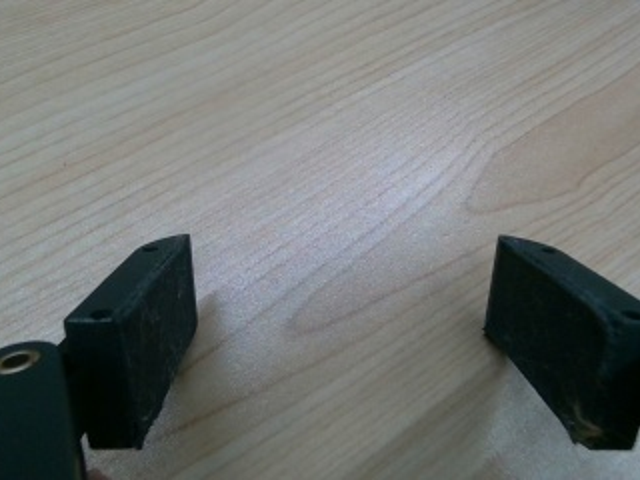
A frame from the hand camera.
what is distance of pixel column 497, row 295 to the camera
Options: 90 millimeters | 63 millimeters | 129 millimeters
-> 90 millimeters
If I drew a straight line from pixel column 415, row 459 to pixel column 497, row 295, how long would it be?
Options: 39 millimeters | 73 millimeters
-> 39 millimeters
How far away from the viewer does pixel column 209, row 379 sit?
Options: 19 millimeters | 57 millimeters | 33 millimeters | 99 millimeters
-> 99 millimeters
